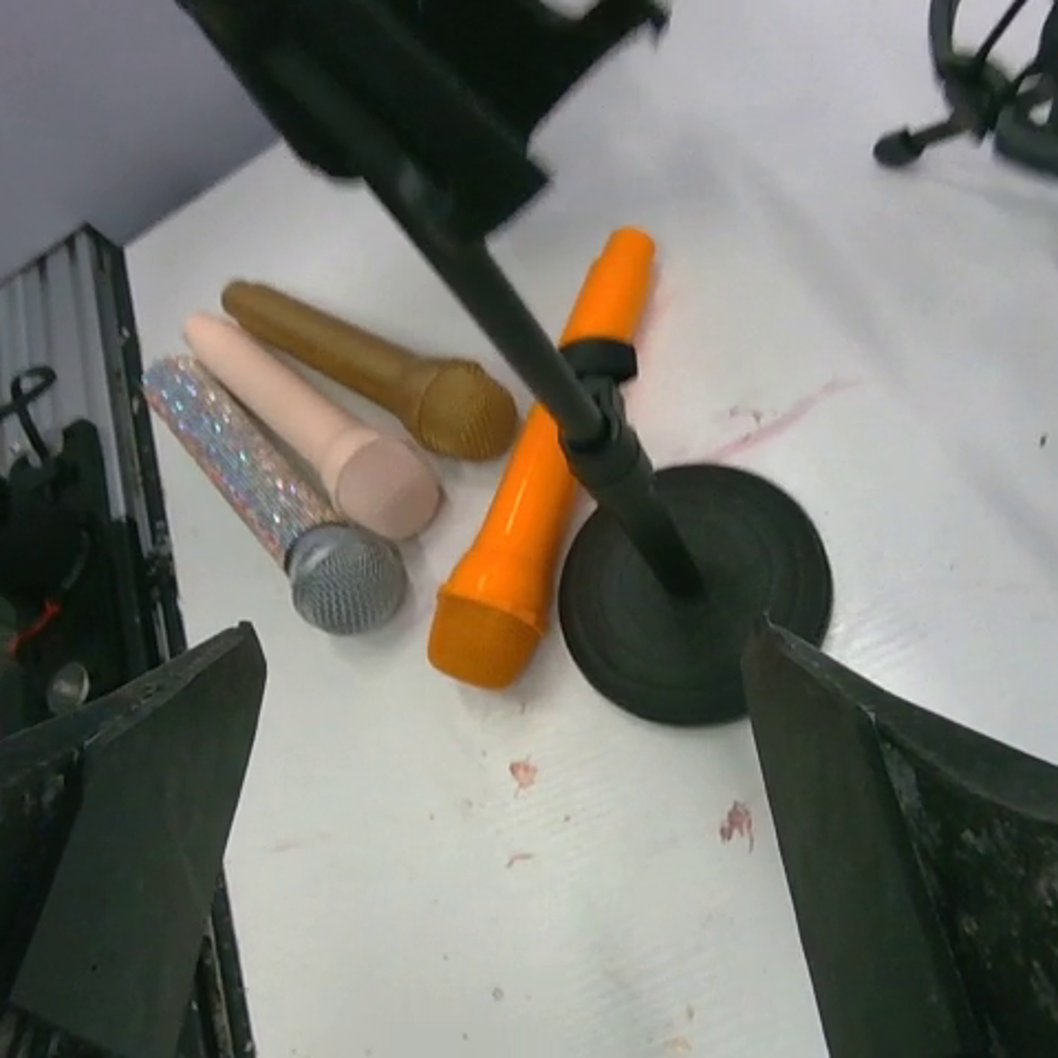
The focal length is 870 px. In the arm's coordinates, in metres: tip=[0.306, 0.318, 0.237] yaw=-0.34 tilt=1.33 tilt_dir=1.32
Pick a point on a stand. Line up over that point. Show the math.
Stand: pixel (735, 580)
Going straight down, the gripper lands at: (723, 808)
Error right in the picture ≈ 0.016 m
Error up in the picture ≈ 0.085 m
Picture right, in the arm's axes = (cos(yaw), sin(yaw)) = (cos(-0.34), sin(-0.34)) = (0.943, -0.333)
Picture up, in the arm's axes = (-sin(yaw), cos(yaw)) = (0.333, 0.943)
Move = error right · picture right + error up · picture up = 0.016 · (0.943, -0.333) + 0.085 · (0.333, 0.943) = (0.043, 0.075) m
New position = tip + move = (0.306, 0.318) + (0.043, 0.075) = (0.349, 0.393) m
Distance to move = √(0.043² + 0.075²) = 0.086 m
Lined up before moving (within 0.02 m)? 0.086 ≥ 0.02, so no
